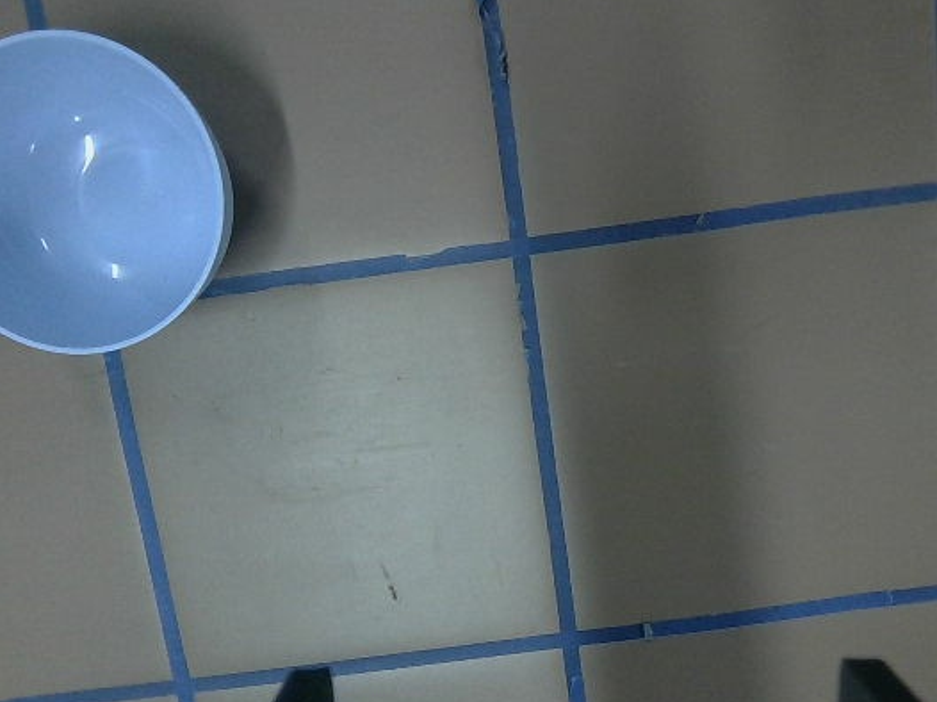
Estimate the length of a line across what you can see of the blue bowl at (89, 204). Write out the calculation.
Real span ≈ 14.8 cm
Opposite edges: (87, 34), (87, 351)
Span in pixels = 351 - 34 = 317 px
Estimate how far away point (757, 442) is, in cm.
48.0
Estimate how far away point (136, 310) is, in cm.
43.2
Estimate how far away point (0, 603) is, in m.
0.496
